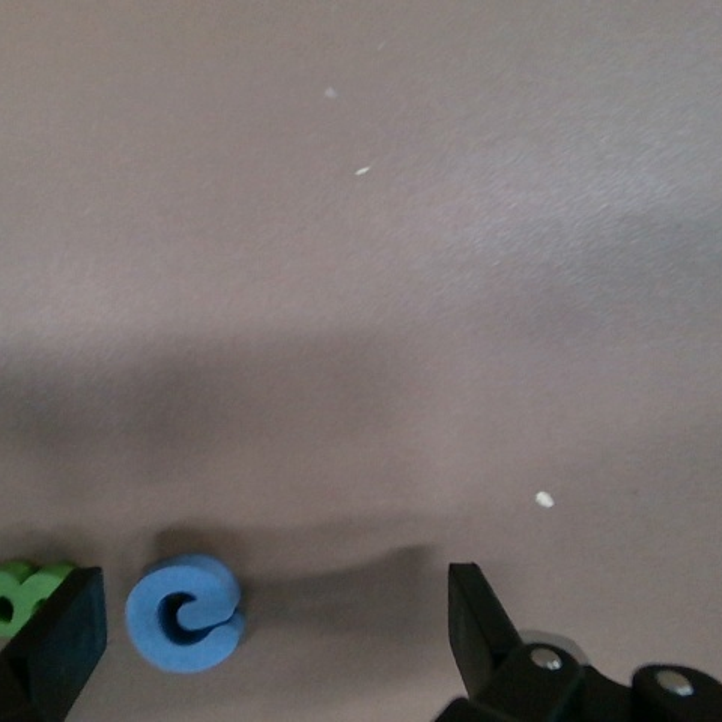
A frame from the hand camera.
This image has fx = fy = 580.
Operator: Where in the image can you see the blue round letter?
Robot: <185, 612>
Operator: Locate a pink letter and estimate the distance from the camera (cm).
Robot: No pink letter in view, so I can't say.
